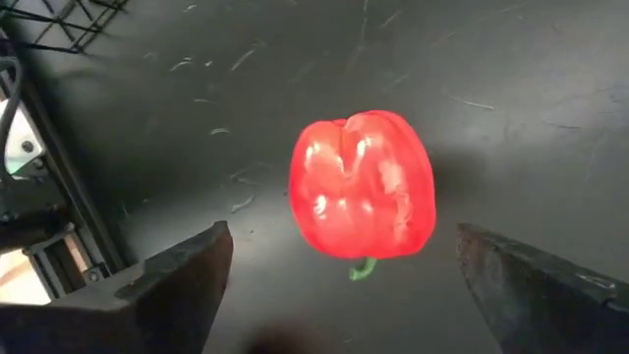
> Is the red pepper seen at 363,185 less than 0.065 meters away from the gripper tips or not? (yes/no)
yes
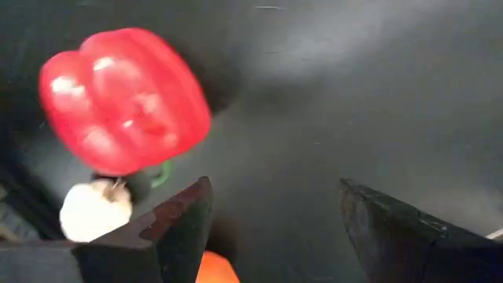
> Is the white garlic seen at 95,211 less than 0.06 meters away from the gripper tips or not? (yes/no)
no
